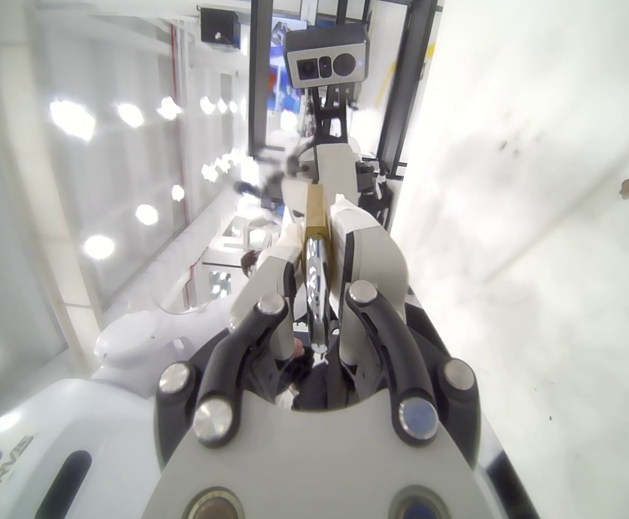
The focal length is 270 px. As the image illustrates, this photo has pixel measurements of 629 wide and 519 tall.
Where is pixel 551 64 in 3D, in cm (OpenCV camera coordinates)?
(21.3, -17.3, 20.7)

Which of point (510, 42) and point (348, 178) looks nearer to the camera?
point (348, 178)

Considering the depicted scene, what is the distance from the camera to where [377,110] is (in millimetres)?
3512

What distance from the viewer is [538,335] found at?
8.83 inches

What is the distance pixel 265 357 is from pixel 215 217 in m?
5.83

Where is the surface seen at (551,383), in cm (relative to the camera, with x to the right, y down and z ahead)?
(18.8, 10.0, 20.9)

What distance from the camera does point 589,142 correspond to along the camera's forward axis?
7.03 inches

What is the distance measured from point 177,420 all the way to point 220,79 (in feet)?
19.44

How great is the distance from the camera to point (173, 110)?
4.20 metres

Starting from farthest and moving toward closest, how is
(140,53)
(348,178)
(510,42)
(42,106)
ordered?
(140,53), (42,106), (510,42), (348,178)

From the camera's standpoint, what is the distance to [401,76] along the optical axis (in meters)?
1.38

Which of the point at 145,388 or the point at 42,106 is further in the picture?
the point at 42,106

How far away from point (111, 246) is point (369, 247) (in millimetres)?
4345

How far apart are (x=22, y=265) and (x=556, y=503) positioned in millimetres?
4146

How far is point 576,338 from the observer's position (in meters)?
0.19

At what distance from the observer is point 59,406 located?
11.62 inches

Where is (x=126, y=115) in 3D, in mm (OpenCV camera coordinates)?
(-2480, -1874, 3350)

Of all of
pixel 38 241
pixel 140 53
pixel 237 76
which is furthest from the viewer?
pixel 237 76

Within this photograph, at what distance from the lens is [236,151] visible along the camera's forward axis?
5561mm

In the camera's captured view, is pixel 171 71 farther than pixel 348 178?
Yes

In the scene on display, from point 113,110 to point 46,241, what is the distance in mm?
1746

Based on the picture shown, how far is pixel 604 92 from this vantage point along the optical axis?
163 millimetres
